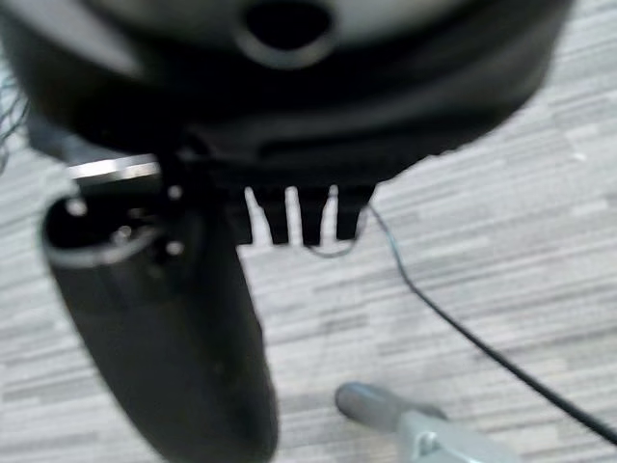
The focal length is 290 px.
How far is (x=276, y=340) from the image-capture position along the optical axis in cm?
63.5

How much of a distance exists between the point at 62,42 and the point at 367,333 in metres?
0.605

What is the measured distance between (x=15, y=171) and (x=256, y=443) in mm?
1523

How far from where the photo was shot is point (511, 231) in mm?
568

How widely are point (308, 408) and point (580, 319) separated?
51.9 centimetres

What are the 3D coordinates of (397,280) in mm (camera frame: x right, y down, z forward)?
(182, 80, 594)

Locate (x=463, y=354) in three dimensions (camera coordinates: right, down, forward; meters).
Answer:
(0.281, 0.207, 0.531)

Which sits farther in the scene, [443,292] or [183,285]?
[443,292]

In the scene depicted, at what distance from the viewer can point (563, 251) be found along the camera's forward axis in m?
0.539

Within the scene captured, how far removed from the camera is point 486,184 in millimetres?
604

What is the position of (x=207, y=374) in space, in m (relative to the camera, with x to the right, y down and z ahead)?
(-0.025, 0.033, 0.071)

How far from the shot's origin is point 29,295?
2.935 ft

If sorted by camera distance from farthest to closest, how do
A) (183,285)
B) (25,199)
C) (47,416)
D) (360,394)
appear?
(25,199), (47,416), (360,394), (183,285)

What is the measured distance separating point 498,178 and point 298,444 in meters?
0.666

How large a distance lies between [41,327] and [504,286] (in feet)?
3.915

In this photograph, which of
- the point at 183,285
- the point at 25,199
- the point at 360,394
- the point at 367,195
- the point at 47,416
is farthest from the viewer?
the point at 25,199

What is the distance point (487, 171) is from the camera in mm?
612

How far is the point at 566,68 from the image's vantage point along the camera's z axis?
0.612m

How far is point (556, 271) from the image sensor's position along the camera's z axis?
0.534 meters

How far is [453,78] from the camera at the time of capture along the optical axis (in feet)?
0.145

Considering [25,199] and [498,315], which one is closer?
[498,315]

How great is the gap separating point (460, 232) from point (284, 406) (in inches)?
19.70

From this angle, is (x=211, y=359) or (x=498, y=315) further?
(x=498, y=315)
